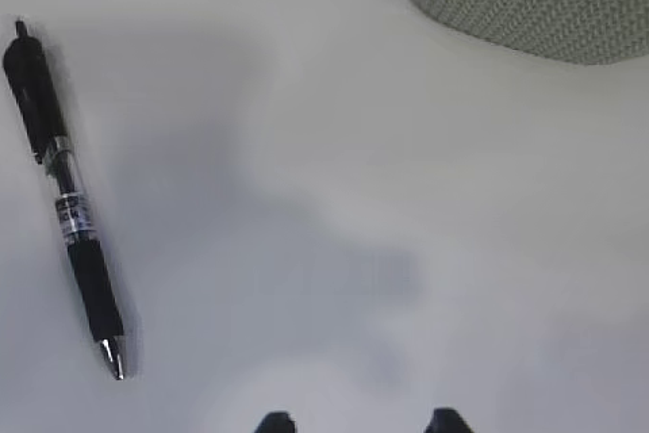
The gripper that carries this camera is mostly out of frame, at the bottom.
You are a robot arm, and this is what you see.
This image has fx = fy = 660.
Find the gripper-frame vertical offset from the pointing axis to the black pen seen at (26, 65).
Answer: Move the gripper 1.8 inches up.
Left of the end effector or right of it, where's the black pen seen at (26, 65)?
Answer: For the black pen seen at (26, 65), it's left.
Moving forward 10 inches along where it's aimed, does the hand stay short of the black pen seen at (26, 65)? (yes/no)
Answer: no
